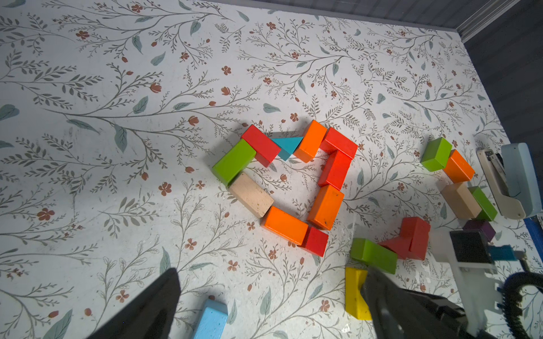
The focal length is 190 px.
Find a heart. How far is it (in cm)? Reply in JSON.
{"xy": [284, 224], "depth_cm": 26.3}
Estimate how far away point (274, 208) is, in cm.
26.5
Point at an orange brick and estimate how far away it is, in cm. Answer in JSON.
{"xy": [311, 140], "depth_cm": 31.0}
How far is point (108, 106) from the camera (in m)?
0.270
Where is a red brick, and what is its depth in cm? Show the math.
Position in the image: (261, 145)
Edges: (244, 132), (274, 158)
Span in pixels = √((274 - 244)² + (158 - 132)²) = 40 px
Actual span ≈ 5.7 cm
Distance from the camera = focal length × actual span / span in pixels = 190 × 5.7 / 40 = 27.1 cm
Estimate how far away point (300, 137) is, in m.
0.307
